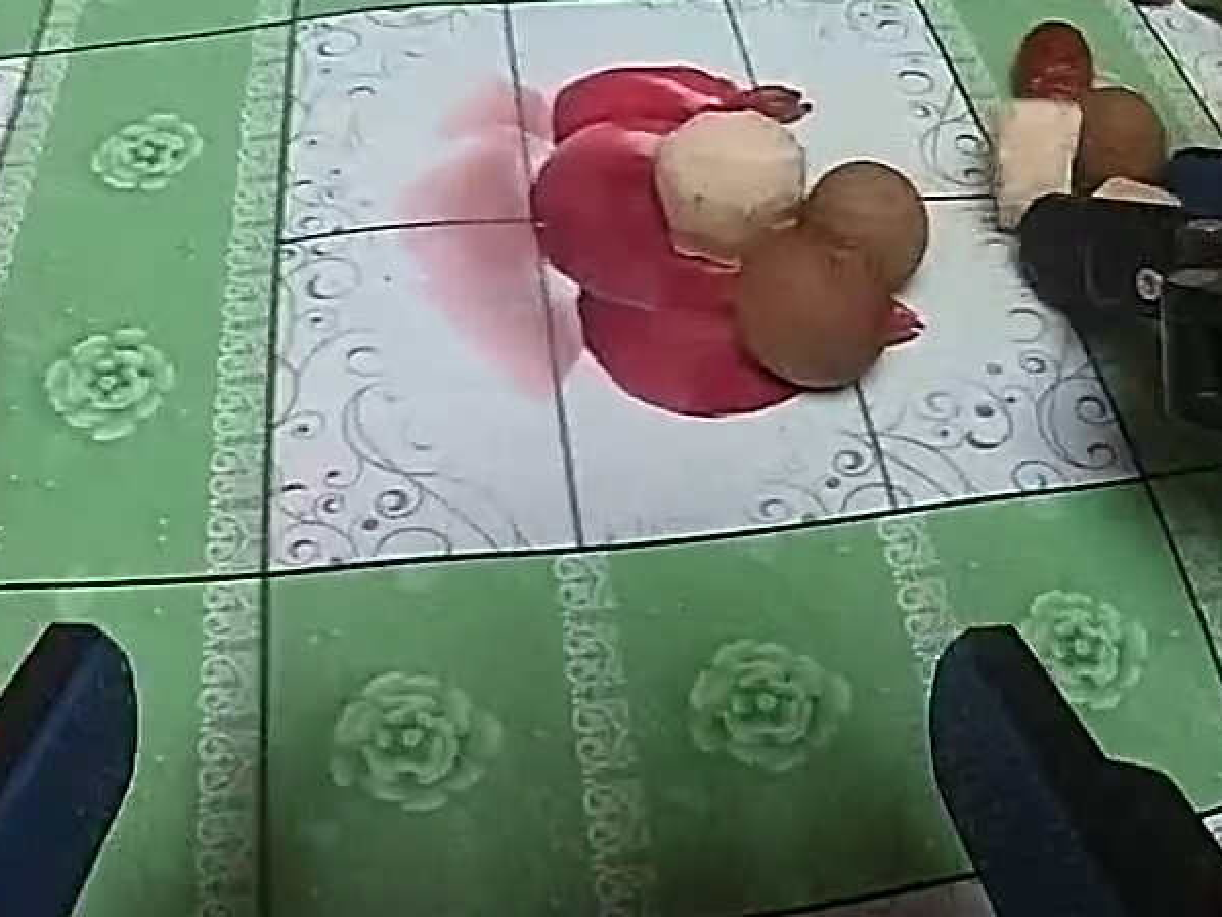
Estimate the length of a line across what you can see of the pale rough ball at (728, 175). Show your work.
Real size ~ 2.7 cm
Opposite edges: (668, 225), (787, 128)
Size in pixels = sqrt((787 - 668)**2 + (225 - 128)**2) = 154 px
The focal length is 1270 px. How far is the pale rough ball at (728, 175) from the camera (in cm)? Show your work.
Distance = focal length * real size / size in pixels = 1270 * 2.7 / 154 = 22.3 cm
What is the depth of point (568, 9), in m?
0.270
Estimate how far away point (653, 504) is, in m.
0.188
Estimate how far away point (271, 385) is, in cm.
20.2
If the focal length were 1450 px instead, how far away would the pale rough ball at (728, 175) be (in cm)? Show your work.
Distance = focal length * real size / size in pixels = 1450 * 2.7 / 154 = 25.4 cm
